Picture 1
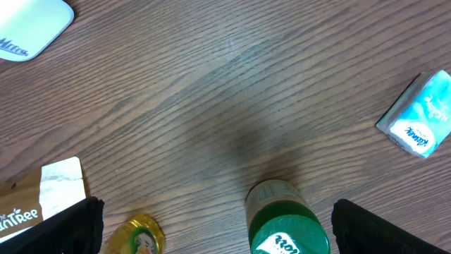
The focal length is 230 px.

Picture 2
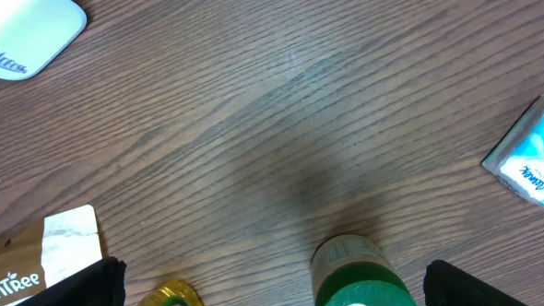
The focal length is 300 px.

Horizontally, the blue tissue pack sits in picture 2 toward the right.
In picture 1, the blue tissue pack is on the right.
